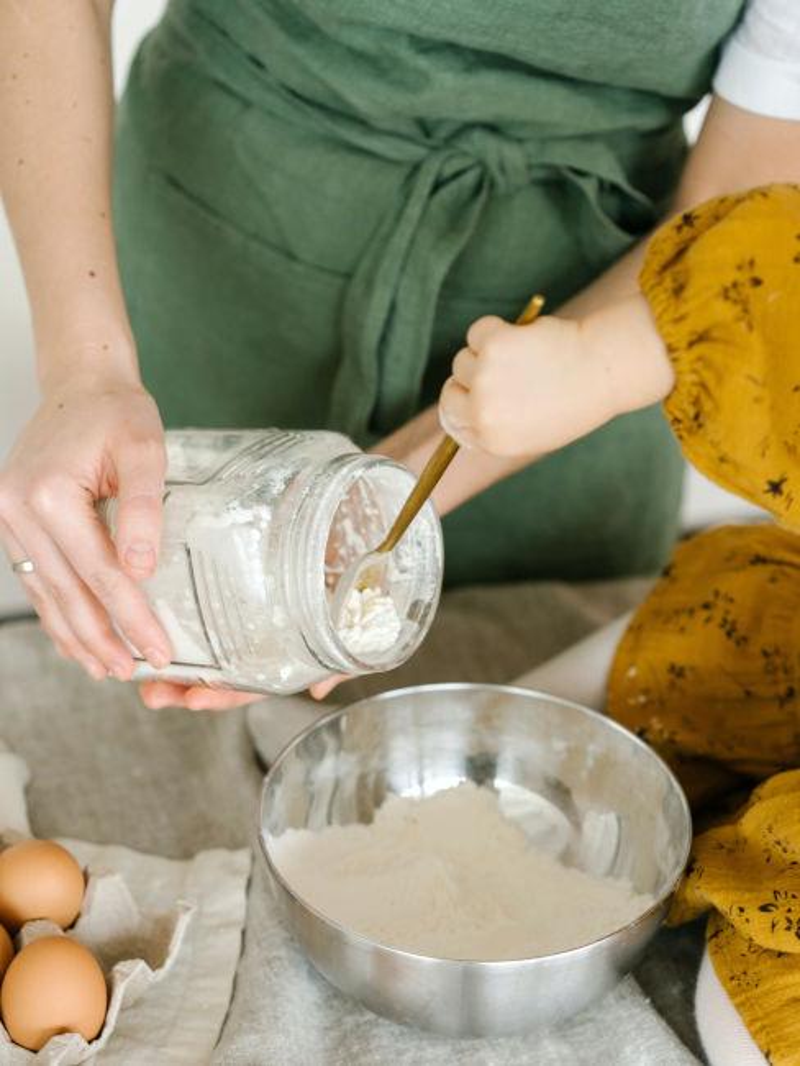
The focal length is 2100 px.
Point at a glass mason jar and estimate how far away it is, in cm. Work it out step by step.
Pixel: (282, 558)
Edge pixels: (112, 532), (440, 581)
Apparent span = √((440 - 112)² + (581 - 532)²) = 332 px
True span ≈ 15.6 cm
Distance from the camera = focal length · true span / apparent span = 2100 · 15.6 / 332 = 98.7 cm
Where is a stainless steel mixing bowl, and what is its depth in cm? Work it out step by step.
Pixel: (527, 779)
Edge pixels: (261, 815), (684, 861)
Apparent span = √((684 - 261)² + (861 - 815)²) = 425 px
True span ≈ 22.4 cm
Distance from the camera = focal length · true span / apparent span = 2100 · 22.4 / 425 = 110.7 cm
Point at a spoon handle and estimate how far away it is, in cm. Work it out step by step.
Pixel: (441, 460)
Edge pixels: (382, 551), (540, 299)
Apparent span = √((540 - 382)² + (551 - 299)²) = 297 px
True span ≈ 13.8 cm
Distance from the camera = focal length · true span / apparent span = 2100 · 13.8 / 297 = 97.6 cm
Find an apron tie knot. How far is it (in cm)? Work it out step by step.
Pixel: (495, 156)
Edge pixels: (461, 130), (528, 182)
Apparent span = √((528 - 461)² + (182 - 130)²) = 85 px
True span ≈ 4.8 cm
Distance from the camera = focal length · true span / apparent span = 2100 · 4.8 / 85 = 118.6 cm
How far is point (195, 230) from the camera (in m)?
1.291
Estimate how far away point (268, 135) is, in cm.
122.7
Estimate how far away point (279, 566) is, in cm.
97.7
